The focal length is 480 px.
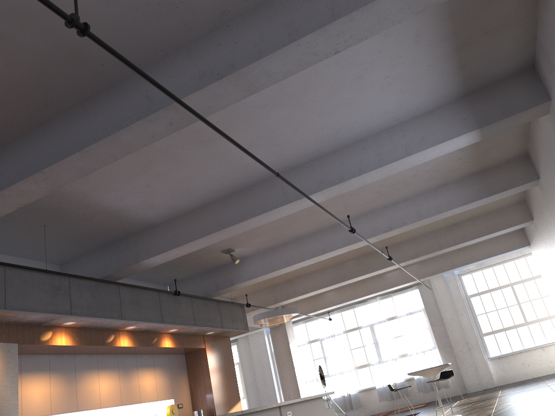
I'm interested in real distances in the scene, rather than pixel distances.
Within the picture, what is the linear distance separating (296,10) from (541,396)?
27.3 ft

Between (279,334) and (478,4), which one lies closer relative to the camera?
(478,4)

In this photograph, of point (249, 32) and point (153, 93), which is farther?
point (153, 93)

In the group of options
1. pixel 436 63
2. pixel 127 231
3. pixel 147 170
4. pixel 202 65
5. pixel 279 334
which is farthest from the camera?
pixel 279 334

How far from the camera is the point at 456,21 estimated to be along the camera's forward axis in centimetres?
479

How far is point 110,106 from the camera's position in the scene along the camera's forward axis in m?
4.48

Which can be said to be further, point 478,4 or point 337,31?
point 478,4

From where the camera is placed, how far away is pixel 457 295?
645 inches

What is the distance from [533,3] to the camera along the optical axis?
4.80 m

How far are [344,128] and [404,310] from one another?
12.0 meters

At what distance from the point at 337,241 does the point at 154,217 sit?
369 centimetres

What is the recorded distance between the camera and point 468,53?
533cm

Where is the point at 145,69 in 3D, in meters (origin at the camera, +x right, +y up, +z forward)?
(-1.40, 1.38, 4.41)

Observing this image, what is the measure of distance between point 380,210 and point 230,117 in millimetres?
4639

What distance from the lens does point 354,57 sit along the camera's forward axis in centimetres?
493

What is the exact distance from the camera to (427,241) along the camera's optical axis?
38.2ft

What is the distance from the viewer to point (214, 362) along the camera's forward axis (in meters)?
10.5

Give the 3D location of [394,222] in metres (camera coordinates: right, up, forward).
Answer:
(1.84, -0.08, 9.12)

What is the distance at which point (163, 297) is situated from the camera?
8866 millimetres

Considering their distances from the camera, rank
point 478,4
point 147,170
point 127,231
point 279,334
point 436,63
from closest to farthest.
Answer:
point 478,4 → point 436,63 → point 147,170 → point 127,231 → point 279,334

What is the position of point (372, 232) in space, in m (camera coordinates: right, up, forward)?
(1.44, -0.27, 9.24)

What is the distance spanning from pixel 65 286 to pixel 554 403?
750 cm

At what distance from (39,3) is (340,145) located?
4.00 metres
